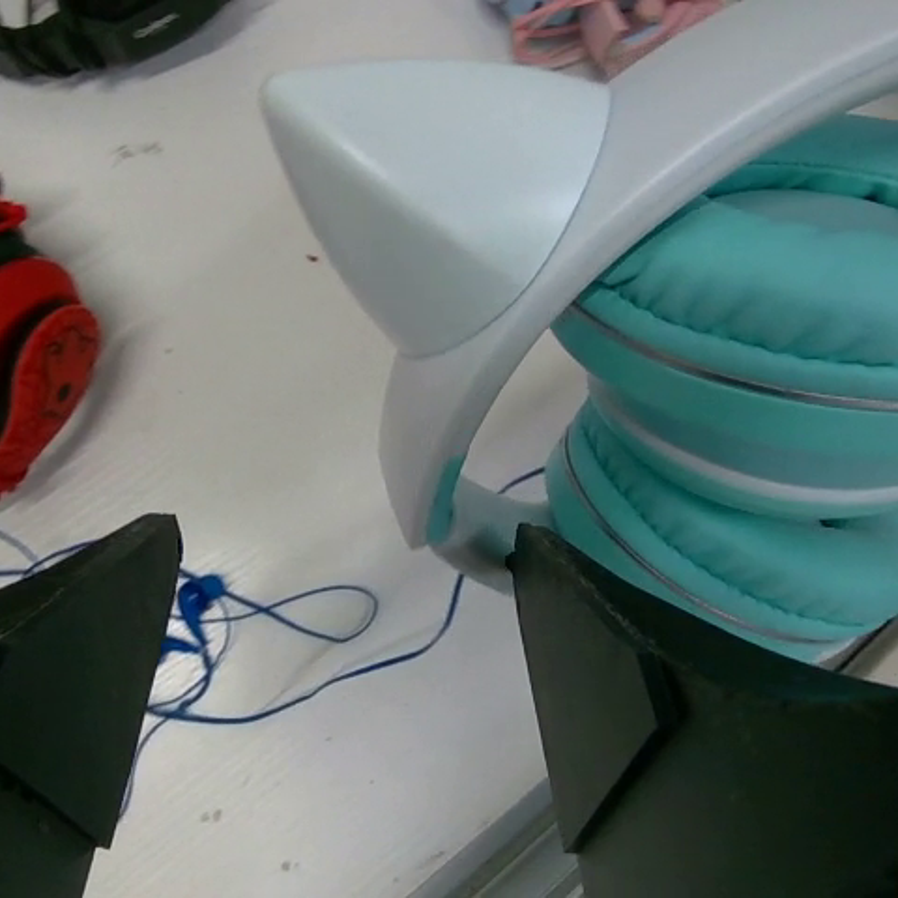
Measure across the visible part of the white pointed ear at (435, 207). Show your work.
Actual size ≈ 4.2 cm
Edges: (435, 62), (435, 350)
Size in the image = 350 - 62 = 288 px
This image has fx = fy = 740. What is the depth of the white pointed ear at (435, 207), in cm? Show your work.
Depth = focal length * actual size / size in the image = 740 * 4.2 / 288 = 10.8 cm
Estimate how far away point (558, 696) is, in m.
0.114
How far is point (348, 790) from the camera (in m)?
0.341
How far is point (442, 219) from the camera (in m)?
0.104
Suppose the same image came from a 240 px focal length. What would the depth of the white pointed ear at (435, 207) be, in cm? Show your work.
Depth = focal length * actual size / size in the image = 240 * 4.2 / 288 = 3.5 cm
